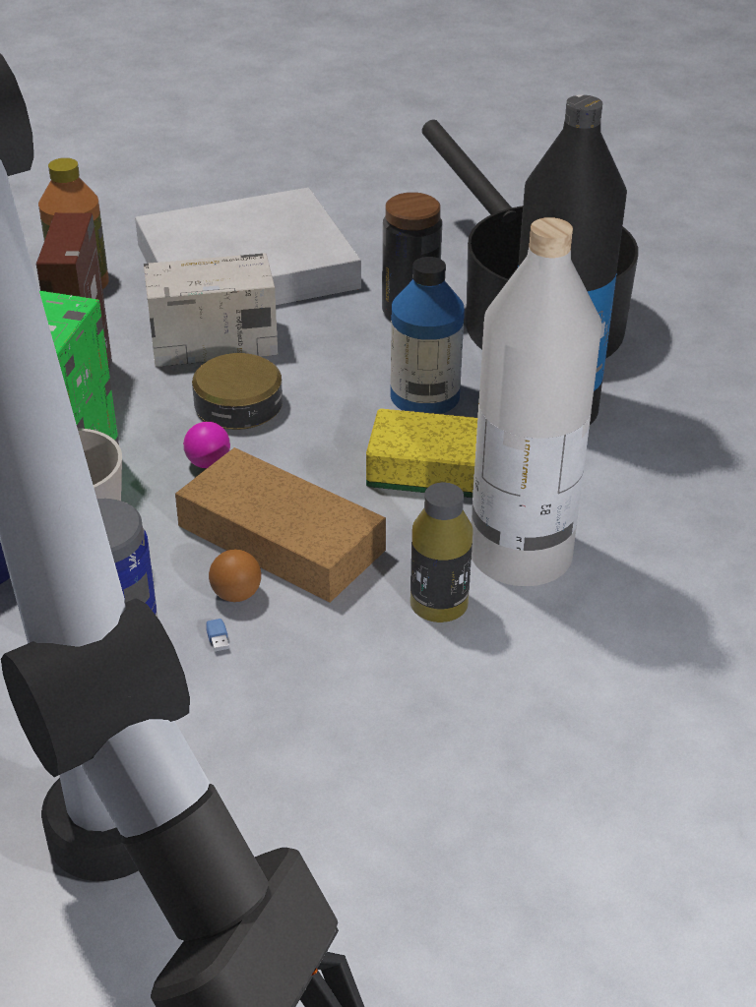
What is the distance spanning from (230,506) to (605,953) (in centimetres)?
48.6

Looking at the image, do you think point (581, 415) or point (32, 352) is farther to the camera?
point (581, 415)

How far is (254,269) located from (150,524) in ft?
1.030

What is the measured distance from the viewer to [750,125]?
187.3 cm

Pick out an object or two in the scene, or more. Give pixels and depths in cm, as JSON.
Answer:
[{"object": "ball", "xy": [234, 575], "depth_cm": 115.7}, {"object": "jar", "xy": [408, 240], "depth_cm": 143.6}]

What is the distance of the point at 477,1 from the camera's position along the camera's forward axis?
219.4 centimetres

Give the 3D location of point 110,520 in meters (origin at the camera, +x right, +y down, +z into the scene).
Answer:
(-0.197, 0.013, 1.064)

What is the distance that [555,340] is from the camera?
1.051 metres

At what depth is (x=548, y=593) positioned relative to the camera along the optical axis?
1.196 m

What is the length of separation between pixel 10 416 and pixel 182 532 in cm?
56.8

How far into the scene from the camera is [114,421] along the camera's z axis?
1.302 m

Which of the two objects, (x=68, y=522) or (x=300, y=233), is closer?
(x=68, y=522)

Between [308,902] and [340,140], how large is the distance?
4.177 ft

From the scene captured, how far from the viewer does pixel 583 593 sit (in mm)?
1196

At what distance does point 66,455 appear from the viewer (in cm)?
69.5

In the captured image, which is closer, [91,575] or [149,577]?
[91,575]

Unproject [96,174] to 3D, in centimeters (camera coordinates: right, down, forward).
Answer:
(-34.1, -40.0, 175.7)

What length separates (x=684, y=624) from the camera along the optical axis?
1.169 metres
